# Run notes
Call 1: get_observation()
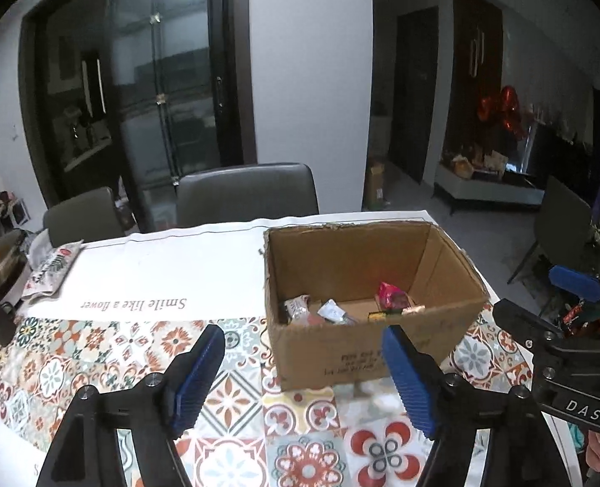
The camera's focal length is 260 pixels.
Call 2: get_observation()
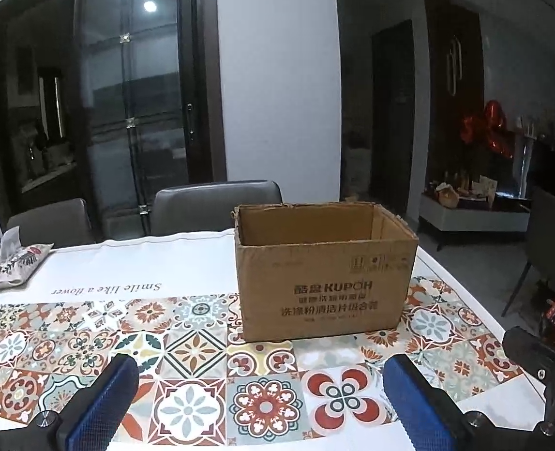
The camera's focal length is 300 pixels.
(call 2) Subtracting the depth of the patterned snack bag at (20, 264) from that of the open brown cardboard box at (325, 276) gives -18.2 cm.
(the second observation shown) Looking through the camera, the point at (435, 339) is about 38.7 cm away.
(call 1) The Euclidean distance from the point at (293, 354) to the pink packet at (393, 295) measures 19.8 cm.
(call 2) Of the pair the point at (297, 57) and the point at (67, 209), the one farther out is the point at (297, 57).
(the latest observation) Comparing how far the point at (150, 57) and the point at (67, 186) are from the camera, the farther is the point at (67, 186).
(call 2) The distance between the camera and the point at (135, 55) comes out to 129.3 cm.
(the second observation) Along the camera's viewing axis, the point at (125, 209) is 160.4 cm out.
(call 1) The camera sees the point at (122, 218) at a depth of 188.3 cm.
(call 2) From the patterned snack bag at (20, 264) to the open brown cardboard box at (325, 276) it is 73.0 cm.
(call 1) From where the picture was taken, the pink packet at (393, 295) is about 35.9 cm away.
